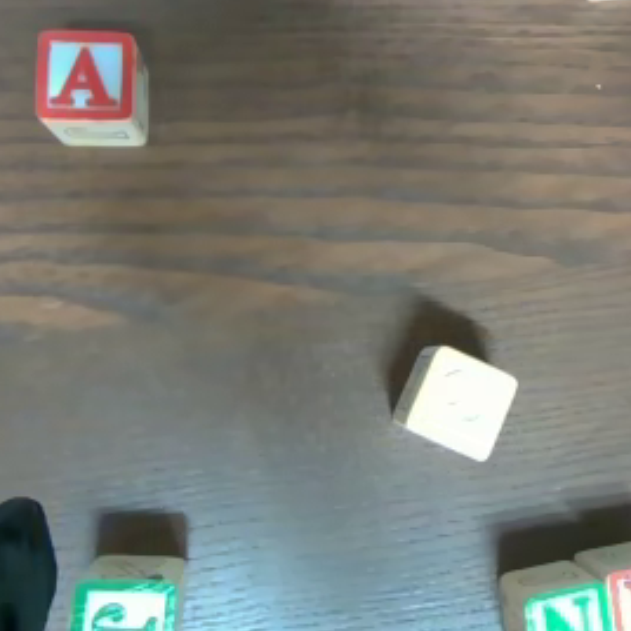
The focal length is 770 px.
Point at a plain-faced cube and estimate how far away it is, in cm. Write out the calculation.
Position in the image: (457, 403)
Edge pixels: (407, 380), (505, 422)
Apparent span = sqrt((505 - 407)^2 + (422 - 380)^2) = 107 px
Physical span ≈ 3.6 cm
Distance = focal length * physical span / apparent span = 770 * 3.6 / 107 = 25.9 cm
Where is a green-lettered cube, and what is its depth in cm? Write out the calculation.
Position in the image: (123, 627)
Edge pixels: (71, 618), (180, 618)
Apparent span = 180 - 71 = 109 px
Physical span ≈ 3.1 cm
Distance = focal length * physical span / apparent span = 770 * 3.1 / 109 = 21.9 cm
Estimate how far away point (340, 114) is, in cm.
29.0
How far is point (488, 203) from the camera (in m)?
0.30
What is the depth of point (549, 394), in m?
0.29
